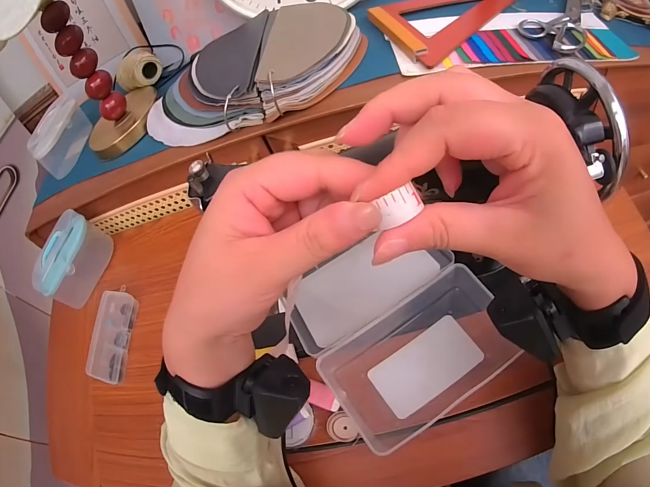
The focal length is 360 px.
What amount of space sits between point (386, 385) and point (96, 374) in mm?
394

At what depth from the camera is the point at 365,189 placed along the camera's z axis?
137mm

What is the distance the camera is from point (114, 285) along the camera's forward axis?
498mm

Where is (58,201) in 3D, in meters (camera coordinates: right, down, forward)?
(-0.479, -0.065, 0.500)

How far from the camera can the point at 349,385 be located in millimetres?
344

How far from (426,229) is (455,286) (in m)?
0.251

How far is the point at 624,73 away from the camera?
360 millimetres

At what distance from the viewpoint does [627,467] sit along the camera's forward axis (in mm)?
153

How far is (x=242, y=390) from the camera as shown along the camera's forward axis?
20.8 cm

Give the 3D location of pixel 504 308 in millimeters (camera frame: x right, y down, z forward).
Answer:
(101, 39, 183)

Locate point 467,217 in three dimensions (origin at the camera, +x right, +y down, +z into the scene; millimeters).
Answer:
(56, -10, 134)

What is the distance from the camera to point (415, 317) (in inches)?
14.25

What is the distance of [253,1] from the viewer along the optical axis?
0.502 m

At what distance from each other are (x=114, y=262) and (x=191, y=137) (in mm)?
245

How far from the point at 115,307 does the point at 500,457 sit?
514 millimetres

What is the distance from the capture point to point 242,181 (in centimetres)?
15.9

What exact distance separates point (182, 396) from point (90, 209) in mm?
421

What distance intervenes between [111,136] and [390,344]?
51.7 cm
